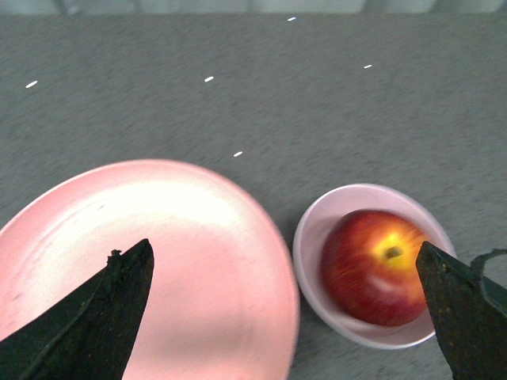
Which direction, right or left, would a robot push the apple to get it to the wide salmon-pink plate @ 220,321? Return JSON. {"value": "left"}
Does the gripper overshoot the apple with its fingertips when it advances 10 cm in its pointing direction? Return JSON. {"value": true}
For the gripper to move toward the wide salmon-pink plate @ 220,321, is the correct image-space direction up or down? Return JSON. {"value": "down"}
